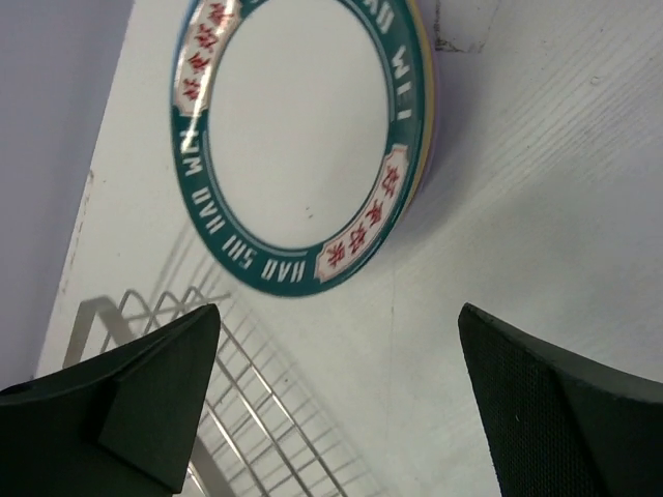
nearest pick (the point at [514, 417], the point at [356, 123])	point at [514, 417]
viewer distance to the point at [202, 287] (inches)	15
depth order the point at [315, 48] vs the point at [167, 77] - farther	point at [167, 77]
3D distance between the point at [356, 123] and the point at [315, 48] (inches)	2
the point at [343, 139] distance from viewpoint (inches)	9
the point at [327, 189] camera depth (inches)	9
